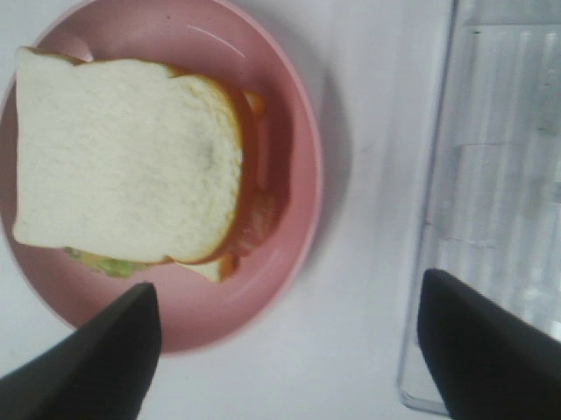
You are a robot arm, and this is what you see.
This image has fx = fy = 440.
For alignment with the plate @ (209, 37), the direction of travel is left.
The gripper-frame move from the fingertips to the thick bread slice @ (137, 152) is 7 centimeters left, 1 centimeter up and 11 centimeters forward.
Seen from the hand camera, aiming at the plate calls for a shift up.
